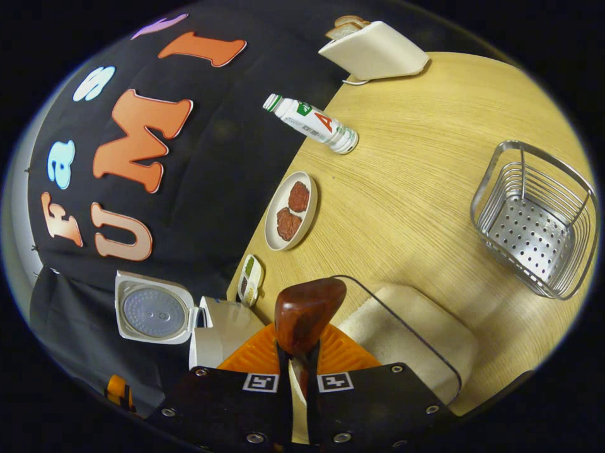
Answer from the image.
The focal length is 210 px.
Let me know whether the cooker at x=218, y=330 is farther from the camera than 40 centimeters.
Nope

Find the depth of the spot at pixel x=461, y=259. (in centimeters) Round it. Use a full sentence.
The distance from the camera to the spot at pixel x=461, y=259 is 15 centimeters.

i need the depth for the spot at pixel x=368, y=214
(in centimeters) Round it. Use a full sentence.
The distance from the camera to the spot at pixel x=368, y=214 is 29 centimeters.

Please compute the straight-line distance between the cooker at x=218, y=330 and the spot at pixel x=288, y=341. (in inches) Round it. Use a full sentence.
Between the cooker at x=218, y=330 and the spot at pixel x=288, y=341, the distance is 11 inches.

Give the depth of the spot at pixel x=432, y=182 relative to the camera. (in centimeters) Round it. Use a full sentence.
The spot at pixel x=432, y=182 is at a depth of 21 centimeters.

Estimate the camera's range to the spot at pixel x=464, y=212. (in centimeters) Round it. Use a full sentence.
Measured from the camera, the spot at pixel x=464, y=212 is 16 centimeters away.

